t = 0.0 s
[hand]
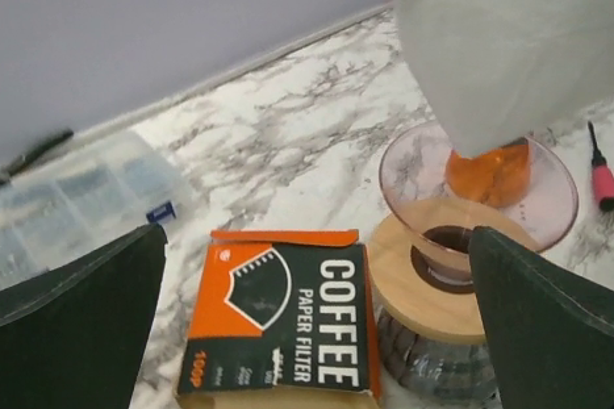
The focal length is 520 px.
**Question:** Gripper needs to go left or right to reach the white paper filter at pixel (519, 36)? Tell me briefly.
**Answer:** My answer: right.

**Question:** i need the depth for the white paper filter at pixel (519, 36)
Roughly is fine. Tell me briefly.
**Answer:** Close to 218 mm.

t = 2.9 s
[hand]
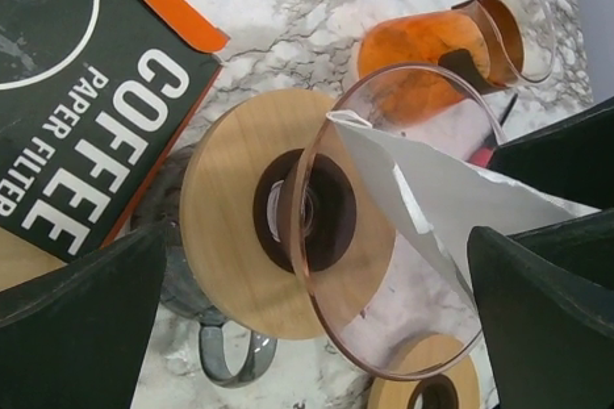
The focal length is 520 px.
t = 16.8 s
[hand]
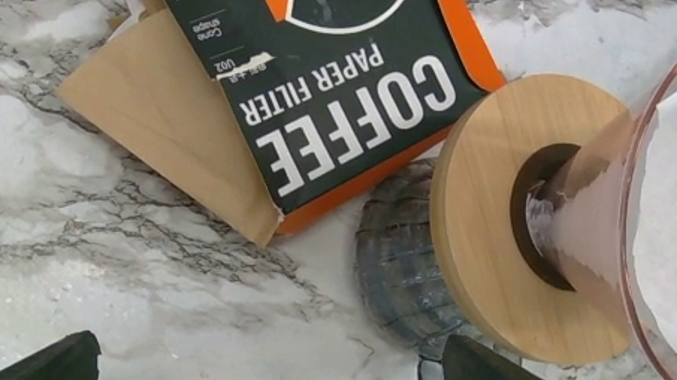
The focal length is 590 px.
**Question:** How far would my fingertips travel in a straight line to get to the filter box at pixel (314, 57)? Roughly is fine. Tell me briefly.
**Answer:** Looks like 165 mm.

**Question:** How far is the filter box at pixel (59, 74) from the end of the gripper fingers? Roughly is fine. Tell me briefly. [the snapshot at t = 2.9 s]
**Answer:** Close to 161 mm.

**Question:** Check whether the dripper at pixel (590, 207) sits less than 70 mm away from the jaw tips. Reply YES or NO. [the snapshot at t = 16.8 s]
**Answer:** NO

